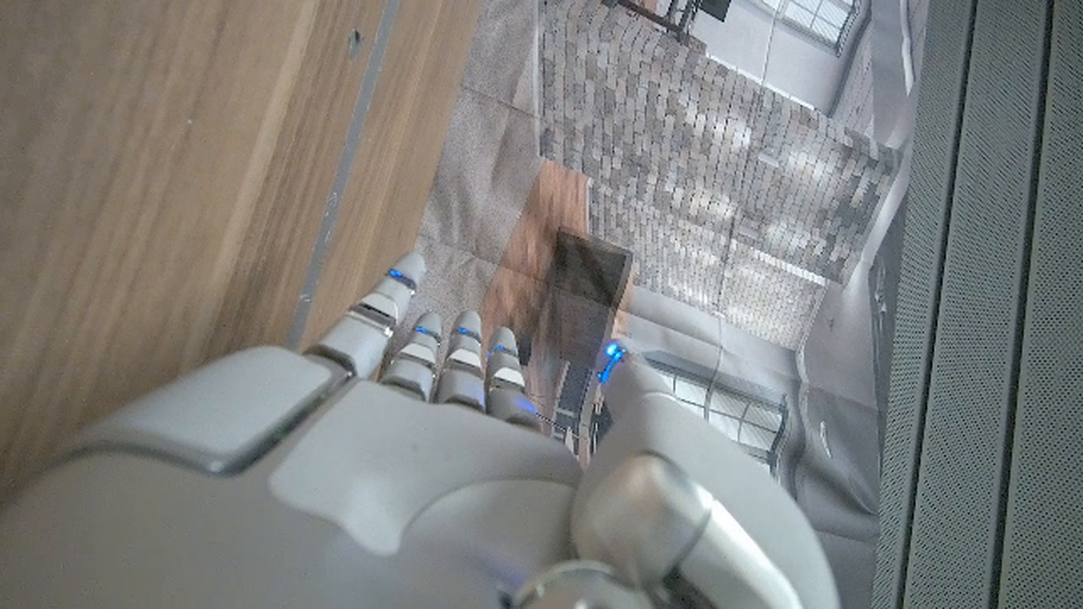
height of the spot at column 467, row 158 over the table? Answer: 3 centimetres
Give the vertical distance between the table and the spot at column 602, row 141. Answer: 22 centimetres
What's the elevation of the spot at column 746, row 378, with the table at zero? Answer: 53 centimetres
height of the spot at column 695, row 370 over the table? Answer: 45 centimetres
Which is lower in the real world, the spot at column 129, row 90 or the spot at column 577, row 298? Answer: the spot at column 129, row 90
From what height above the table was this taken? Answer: 11 centimetres
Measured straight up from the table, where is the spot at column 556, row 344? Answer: 22 centimetres
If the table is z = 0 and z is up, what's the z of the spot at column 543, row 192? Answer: 15 centimetres
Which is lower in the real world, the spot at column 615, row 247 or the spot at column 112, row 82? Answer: the spot at column 112, row 82
